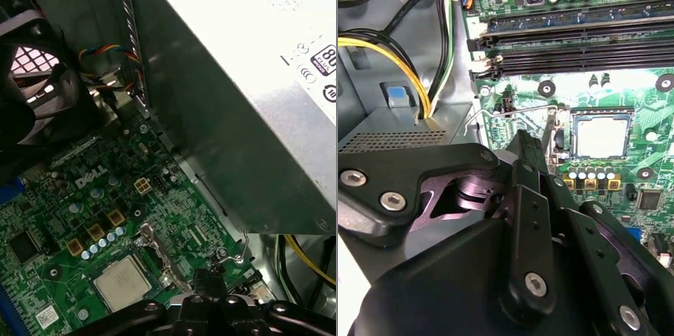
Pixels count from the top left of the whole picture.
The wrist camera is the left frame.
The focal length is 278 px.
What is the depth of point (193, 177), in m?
0.238
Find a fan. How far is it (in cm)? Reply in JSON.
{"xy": [10, 91], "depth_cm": 12.3}
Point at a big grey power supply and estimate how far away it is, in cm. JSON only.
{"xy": [283, 105], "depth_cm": 9.3}
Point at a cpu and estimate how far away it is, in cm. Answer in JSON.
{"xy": [121, 283], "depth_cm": 20.2}
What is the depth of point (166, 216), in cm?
22.2
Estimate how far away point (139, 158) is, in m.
0.230
